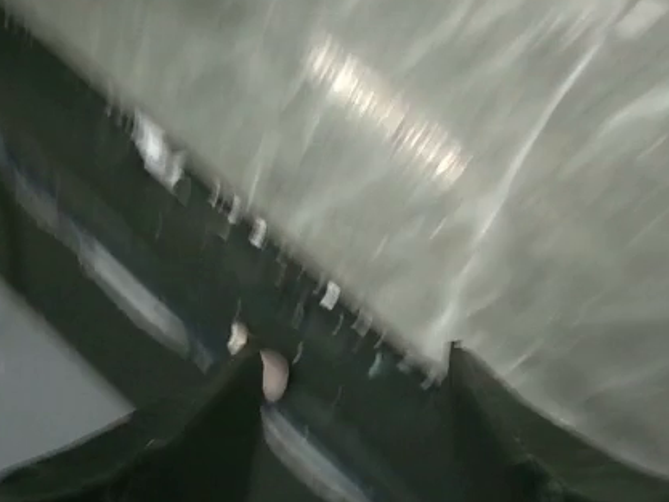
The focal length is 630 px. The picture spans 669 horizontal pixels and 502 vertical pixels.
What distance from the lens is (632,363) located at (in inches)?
7.83

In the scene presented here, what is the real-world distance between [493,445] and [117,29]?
0.774 feet

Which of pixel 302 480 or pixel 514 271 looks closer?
pixel 514 271

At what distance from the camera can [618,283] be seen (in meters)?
0.196

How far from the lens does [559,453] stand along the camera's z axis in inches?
3.15

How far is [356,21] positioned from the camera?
21.6 centimetres

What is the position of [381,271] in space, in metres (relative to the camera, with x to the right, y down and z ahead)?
(0.017, 0.008, 0.232)

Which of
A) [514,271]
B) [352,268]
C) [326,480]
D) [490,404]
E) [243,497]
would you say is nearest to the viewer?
[490,404]

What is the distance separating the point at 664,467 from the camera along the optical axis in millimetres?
201

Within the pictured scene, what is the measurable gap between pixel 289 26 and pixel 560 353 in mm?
148

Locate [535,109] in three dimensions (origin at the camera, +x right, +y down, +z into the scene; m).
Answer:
(0.063, -0.044, 0.197)

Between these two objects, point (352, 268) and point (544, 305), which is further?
point (352, 268)

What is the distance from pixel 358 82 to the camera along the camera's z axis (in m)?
0.221

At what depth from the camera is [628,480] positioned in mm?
69

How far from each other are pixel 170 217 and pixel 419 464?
0.142 meters

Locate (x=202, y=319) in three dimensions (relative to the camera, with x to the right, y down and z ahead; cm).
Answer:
(-5.5, 2.9, 27.0)

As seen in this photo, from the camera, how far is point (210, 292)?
26.5 cm

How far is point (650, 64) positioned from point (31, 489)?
186 millimetres

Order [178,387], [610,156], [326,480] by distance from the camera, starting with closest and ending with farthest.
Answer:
[610,156]
[326,480]
[178,387]

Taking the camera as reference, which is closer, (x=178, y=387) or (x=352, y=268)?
(x=352, y=268)

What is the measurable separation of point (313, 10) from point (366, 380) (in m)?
0.136

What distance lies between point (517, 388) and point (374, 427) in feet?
0.195

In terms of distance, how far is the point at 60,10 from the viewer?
27.1 centimetres
